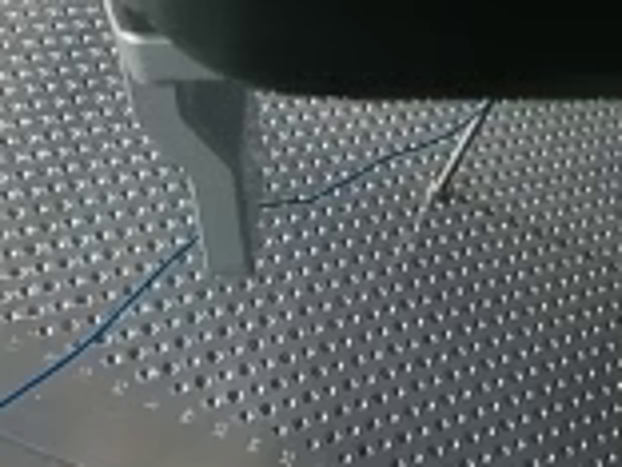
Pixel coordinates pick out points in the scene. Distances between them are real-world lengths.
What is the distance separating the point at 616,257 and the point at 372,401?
256 mm

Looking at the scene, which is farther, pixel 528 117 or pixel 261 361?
pixel 528 117

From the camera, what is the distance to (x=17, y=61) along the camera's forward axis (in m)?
0.806

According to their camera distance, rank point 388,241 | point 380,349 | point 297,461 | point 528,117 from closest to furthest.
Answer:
point 297,461 < point 380,349 < point 388,241 < point 528,117

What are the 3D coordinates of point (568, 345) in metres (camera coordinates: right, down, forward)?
(0.171, 0.074, 0.797)

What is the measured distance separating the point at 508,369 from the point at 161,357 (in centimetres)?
22.4

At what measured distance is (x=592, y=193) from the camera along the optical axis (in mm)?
911

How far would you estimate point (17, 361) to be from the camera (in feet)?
2.152

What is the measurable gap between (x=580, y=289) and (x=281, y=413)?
25.9cm

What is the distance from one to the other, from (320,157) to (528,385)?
0.213 metres

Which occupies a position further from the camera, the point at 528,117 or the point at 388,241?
the point at 528,117

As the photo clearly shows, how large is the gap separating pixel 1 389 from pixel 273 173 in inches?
9.84

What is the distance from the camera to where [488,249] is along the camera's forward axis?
0.832 m

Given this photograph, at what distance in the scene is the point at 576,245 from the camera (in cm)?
86.5

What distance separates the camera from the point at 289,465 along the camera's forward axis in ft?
2.186

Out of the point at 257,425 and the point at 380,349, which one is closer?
the point at 257,425

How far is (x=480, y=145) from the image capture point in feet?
2.977

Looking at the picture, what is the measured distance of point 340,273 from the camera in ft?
2.536

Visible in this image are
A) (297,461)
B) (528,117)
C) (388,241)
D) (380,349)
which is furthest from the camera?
(528,117)

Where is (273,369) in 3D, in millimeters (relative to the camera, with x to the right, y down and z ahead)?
(-22, 79, 706)

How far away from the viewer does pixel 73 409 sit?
0.647 meters

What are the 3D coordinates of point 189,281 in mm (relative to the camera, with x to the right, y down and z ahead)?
(-73, 29, 730)

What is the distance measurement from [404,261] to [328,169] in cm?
8.7
